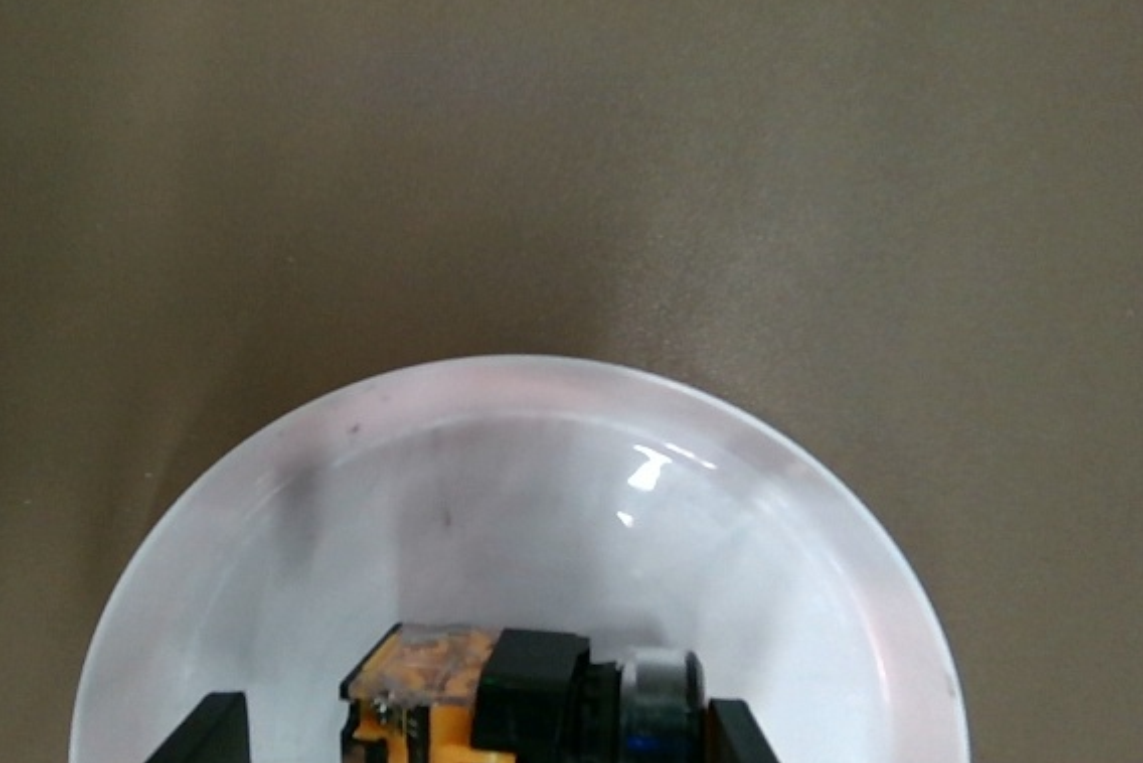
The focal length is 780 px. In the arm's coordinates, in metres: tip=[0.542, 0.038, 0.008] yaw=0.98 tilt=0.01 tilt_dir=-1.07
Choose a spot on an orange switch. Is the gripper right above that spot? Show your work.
Orange switch: pixel (522, 735)
Spot straight below the gripper: (484, 717)
Offset right in the picture ≈ 0.008 m
Offset up in the picture ≈ 0.008 m, ignoring height (the point only appears below the landing spot because of the viewpoint)
Picture right, in the arm's axes = (cos(yaw), sin(yaw)) = (cos(0.98), sin(0.98)) = (0.557, 0.830)
Picture up, in the arm's axes = (-sin(yaw), cos(yaw)) = (-0.830, 0.557)
Move = offset right × picture right + offset up × picture up = 0.008 × (0.557, 0.830) + 0.008 × (-0.830, 0.557) = (-0.002, 0.011) m
New position = tip + move = (0.542, 0.038) + (-0.002, 0.011) = (0.540, 0.049) m
Distance to move = √((-0.002)² + 0.011²) = 0.011 m
Lined up (within 0.02 m)? 0.011 < 0.02, so yes
